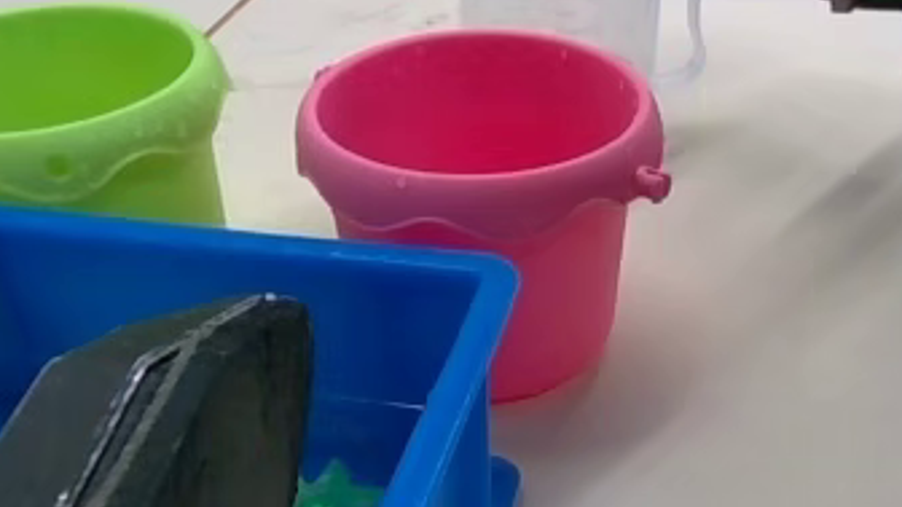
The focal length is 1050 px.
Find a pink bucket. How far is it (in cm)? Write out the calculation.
Pixel: (511, 146)
Edge pixels: (387, 44), (616, 289)
Size in the image = sqrt((616 - 387)**2 + (289 - 44)**2) = 335 px
Physical size ~ 11.2 cm
Depth = focal length * physical size / size in the image = 1050 * 11.2 / 335 = 35.1 cm
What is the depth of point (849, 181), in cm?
45.1
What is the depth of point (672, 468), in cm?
32.2
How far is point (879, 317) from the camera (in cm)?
38.3
